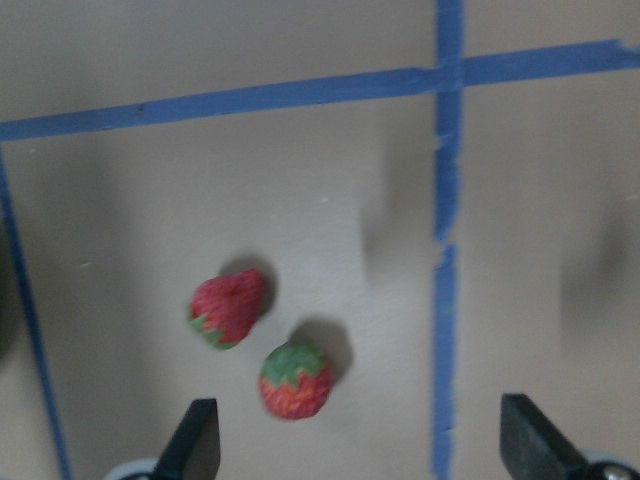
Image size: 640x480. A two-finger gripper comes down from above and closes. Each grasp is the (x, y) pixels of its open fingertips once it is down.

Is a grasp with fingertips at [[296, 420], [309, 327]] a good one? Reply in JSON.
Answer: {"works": true}

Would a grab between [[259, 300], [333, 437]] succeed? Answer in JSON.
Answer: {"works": false, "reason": "blocked"}

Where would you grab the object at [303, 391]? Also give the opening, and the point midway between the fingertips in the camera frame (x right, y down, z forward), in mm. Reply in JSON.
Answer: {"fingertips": [[292, 316], [300, 428]], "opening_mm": 57, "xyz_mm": [-11, 61, 215]}

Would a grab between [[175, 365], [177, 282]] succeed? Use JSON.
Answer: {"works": false, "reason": "misses"}

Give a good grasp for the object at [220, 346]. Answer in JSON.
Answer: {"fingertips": [[199, 257], [268, 349]]}

